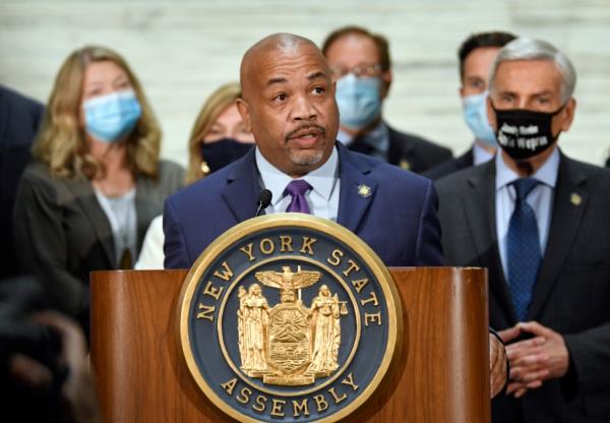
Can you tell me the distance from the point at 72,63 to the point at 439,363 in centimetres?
560

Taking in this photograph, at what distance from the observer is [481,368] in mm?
4879

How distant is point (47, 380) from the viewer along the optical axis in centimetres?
277

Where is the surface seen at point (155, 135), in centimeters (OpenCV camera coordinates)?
(-59, -30, 1038)

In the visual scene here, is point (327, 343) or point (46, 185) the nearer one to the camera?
point (327, 343)

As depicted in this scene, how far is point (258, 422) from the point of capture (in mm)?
4734

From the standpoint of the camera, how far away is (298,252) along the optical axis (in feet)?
15.7

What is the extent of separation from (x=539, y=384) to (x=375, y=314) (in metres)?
2.93

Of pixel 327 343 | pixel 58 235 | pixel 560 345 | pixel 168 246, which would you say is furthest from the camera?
pixel 58 235

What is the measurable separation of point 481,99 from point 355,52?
596mm

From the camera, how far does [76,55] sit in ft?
33.6

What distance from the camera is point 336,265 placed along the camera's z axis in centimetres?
479

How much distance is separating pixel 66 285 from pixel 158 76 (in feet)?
11.7

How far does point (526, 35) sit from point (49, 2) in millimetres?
2357

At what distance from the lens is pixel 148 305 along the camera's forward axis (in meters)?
4.89

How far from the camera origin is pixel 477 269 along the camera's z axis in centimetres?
489

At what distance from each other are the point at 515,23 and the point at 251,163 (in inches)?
271

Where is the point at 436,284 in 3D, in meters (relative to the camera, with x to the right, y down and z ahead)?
(0.24, 0.13, 4.82)

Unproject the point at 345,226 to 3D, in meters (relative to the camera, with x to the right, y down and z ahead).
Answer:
(0.09, 0.03, 5.65)

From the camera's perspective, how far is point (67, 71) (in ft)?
33.5

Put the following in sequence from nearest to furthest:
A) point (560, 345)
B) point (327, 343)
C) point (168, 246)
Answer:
point (327, 343), point (168, 246), point (560, 345)

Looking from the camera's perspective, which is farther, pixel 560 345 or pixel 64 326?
pixel 560 345

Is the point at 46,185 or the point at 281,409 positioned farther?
the point at 46,185
